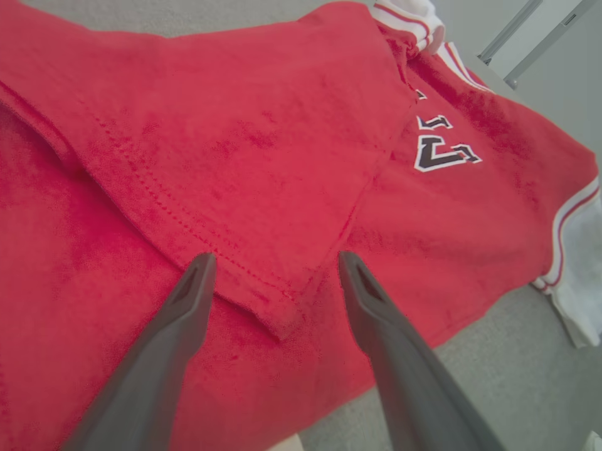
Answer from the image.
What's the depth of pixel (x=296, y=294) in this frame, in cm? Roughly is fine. 11cm
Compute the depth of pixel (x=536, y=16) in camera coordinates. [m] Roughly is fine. 0.90m
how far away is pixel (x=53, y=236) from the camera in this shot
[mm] 87mm
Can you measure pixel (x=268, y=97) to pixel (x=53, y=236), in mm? 102mm
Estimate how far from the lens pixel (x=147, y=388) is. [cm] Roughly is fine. 6cm
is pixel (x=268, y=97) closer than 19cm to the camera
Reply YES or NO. YES
